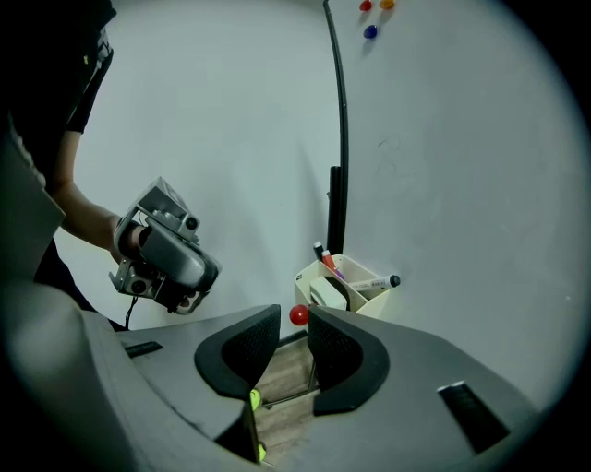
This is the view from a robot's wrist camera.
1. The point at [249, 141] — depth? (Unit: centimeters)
53.3 cm
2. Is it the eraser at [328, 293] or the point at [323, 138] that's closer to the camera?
the eraser at [328, 293]
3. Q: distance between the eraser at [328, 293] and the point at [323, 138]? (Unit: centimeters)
79.8 cm
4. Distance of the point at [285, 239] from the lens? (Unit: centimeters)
72.1 cm
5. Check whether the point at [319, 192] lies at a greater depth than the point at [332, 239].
yes
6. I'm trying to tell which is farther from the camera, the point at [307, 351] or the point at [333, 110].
the point at [307, 351]
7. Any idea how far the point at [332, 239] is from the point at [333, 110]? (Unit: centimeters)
85.2 cm
